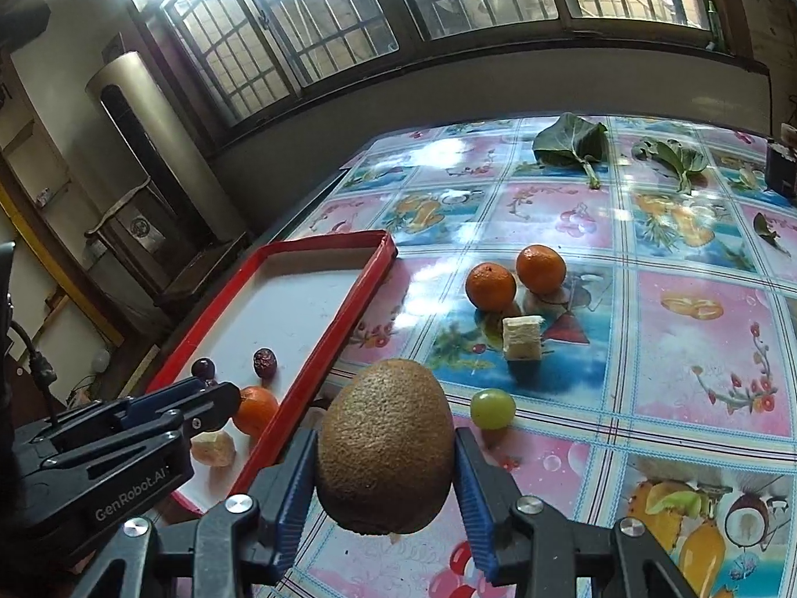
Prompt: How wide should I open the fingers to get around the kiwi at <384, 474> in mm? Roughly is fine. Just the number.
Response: 40

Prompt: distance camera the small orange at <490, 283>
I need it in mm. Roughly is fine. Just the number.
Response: 235

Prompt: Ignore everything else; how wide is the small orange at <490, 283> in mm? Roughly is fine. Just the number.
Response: 36

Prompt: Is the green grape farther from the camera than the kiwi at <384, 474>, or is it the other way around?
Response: green grape

